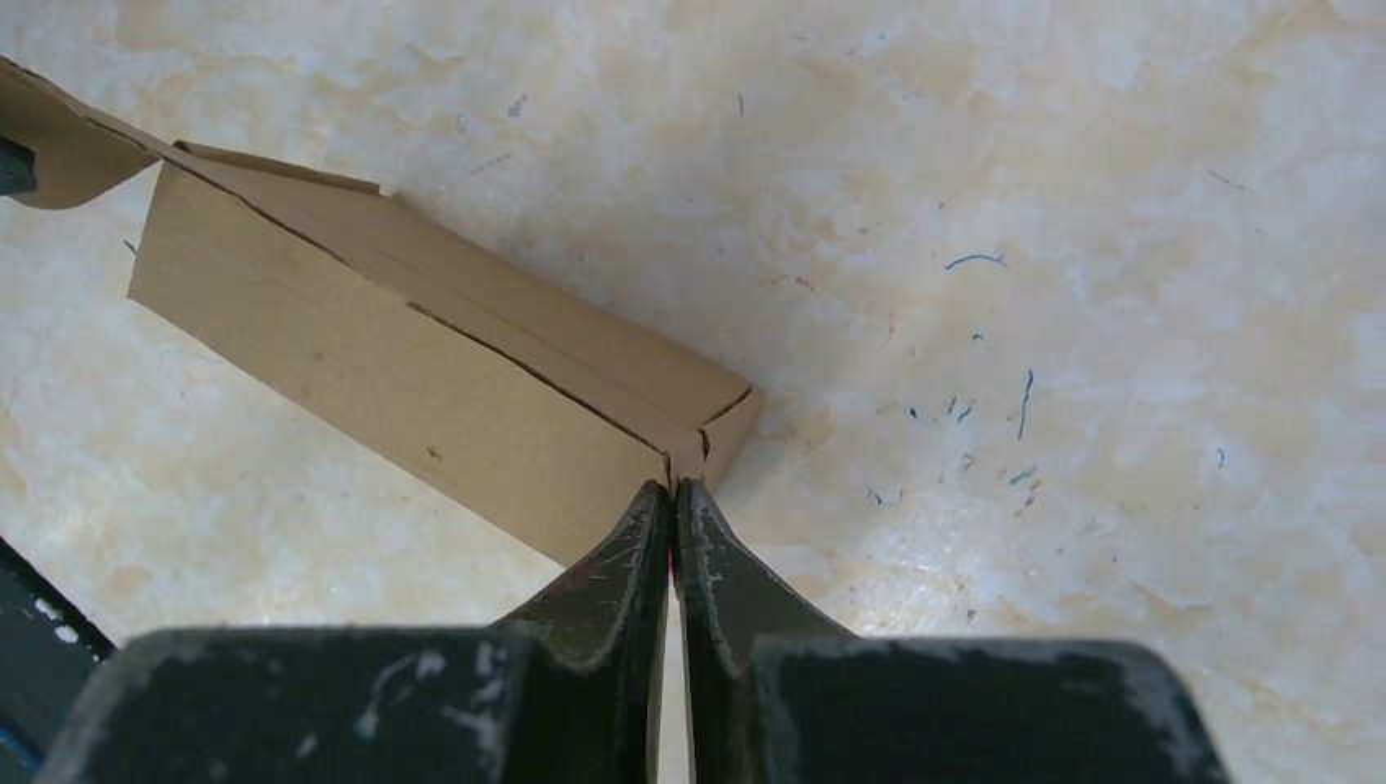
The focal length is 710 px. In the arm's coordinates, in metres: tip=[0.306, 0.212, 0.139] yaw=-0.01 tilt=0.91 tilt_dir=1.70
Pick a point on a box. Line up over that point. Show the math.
Box: pixel (522, 399)
Going straight down, the gripper lands at: (733, 461)
Gap right in the picture ~ -0.045 m
Gap up in the picture ~ 0.021 m
Picture right, in the arm's axes = (cos(yaw), sin(yaw)) = (cos(-0.01), sin(-0.01)) = (1.000, -0.010)
Picture up, in the arm's axes = (-sin(yaw), cos(yaw)) = (0.010, 1.000)
Move = gap right * picture right + gap up * picture up = -0.045 * (1.000, -0.010) + 0.021 * (0.010, 1.000) = (-0.045, 0.021) m
Target = tip + move = (0.306, 0.212) + (-0.045, 0.021) = (0.261, 0.233) m
Distance to move = sqrt((-0.045)**2 + 0.021**2) = 0.050 m
Lined up to begin with (within 0.02 m)? 0.050 >= 0.02, so no
